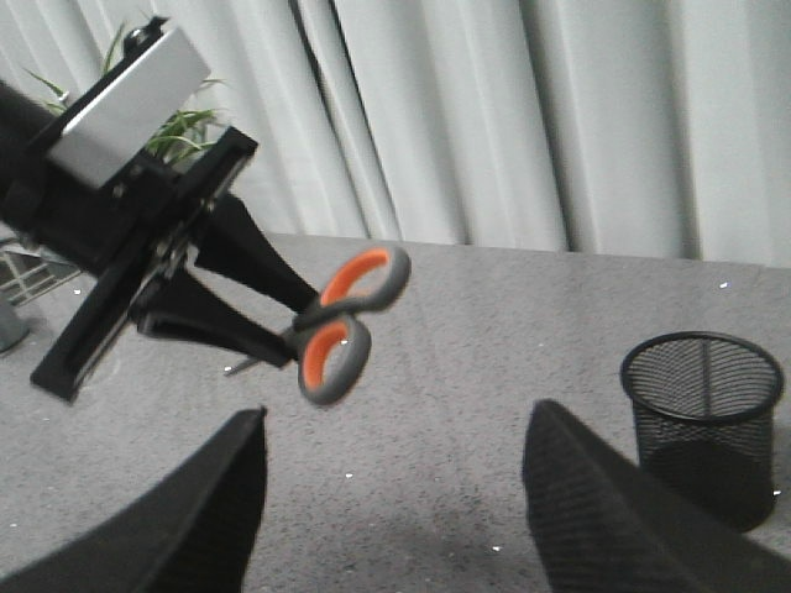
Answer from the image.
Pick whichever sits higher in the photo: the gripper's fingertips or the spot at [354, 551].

the gripper's fingertips

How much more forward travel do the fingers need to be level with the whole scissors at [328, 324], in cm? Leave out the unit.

19.2

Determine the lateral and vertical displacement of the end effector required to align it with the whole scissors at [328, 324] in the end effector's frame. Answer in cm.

left by 3.6, then down by 6.1

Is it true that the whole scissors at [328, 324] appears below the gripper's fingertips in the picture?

no

